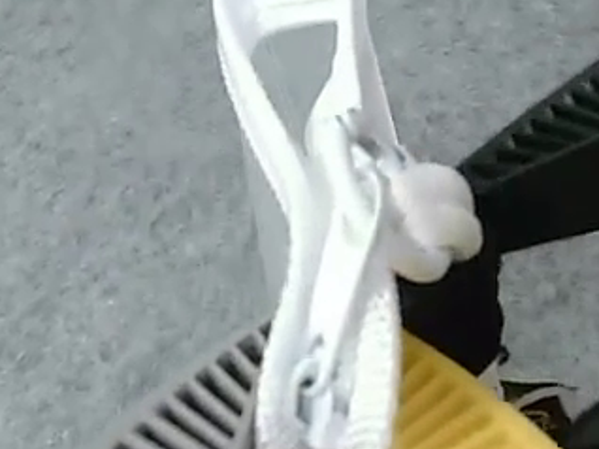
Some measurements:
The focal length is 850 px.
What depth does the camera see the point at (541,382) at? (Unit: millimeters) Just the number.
320
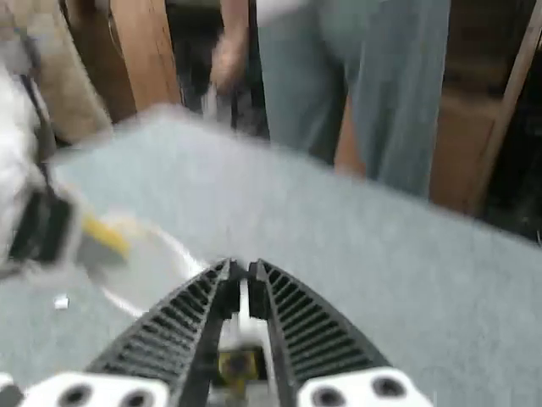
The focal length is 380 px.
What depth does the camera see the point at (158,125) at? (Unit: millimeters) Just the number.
792
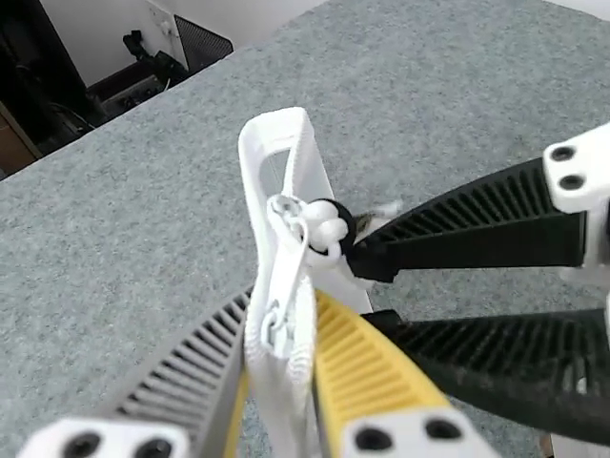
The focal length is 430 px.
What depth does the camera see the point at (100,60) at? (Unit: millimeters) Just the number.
1618
